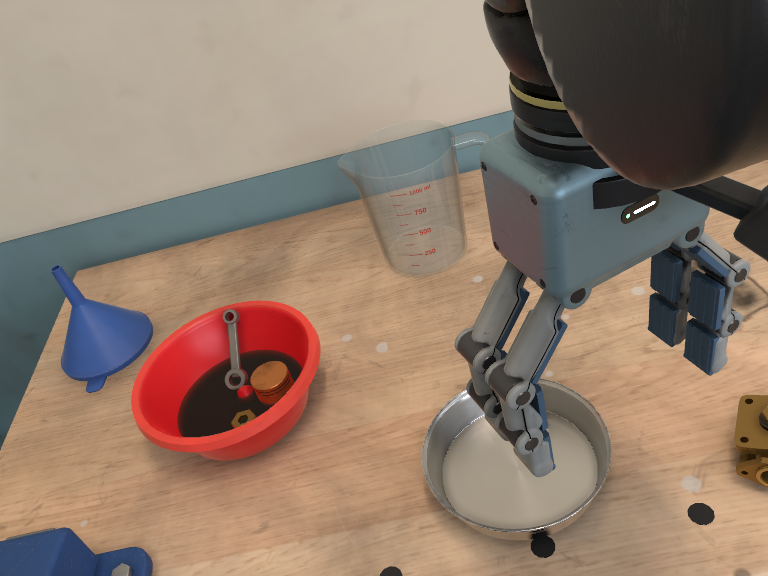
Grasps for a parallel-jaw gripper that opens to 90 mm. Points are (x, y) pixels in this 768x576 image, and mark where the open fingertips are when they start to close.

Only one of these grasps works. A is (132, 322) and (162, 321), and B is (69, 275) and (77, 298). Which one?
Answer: B

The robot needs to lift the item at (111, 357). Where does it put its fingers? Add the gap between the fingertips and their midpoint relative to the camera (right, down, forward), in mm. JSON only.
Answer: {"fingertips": [[45, 305], [95, 279]], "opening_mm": 60, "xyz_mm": [-355, 5, 800]}

